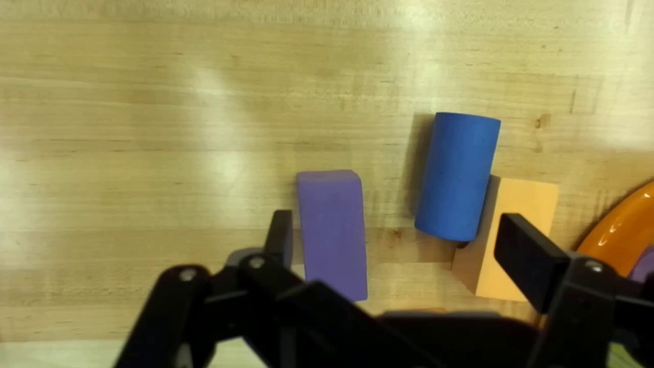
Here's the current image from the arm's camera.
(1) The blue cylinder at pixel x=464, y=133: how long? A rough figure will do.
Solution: Somewhere around 3 inches.
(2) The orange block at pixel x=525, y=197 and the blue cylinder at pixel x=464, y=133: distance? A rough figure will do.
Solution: Around 2 inches.
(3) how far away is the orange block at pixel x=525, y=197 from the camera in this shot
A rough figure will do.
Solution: About 9 inches.
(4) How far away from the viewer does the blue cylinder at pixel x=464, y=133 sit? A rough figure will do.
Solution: About 9 inches from the camera.
